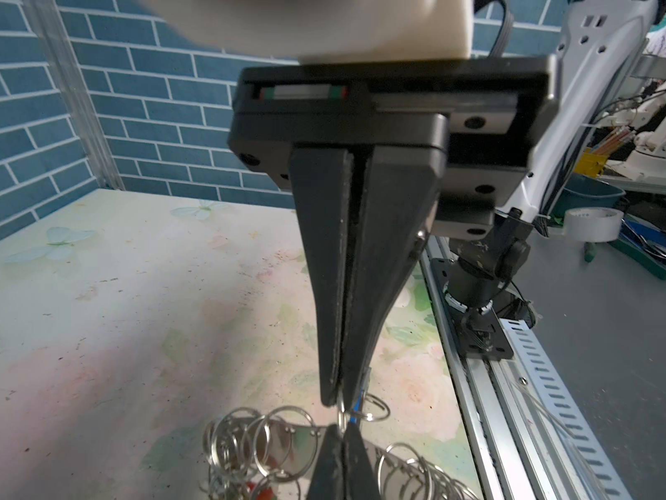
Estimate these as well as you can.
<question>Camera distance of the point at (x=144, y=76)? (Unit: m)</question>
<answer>0.594</answer>
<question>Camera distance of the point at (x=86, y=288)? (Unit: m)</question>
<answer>0.401</answer>
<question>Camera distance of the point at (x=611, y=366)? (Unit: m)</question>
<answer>0.347</answer>
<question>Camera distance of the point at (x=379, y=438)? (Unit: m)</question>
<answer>0.262</answer>
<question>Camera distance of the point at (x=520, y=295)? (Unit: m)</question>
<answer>0.445</answer>
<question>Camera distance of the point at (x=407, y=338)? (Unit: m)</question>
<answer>0.364</answer>
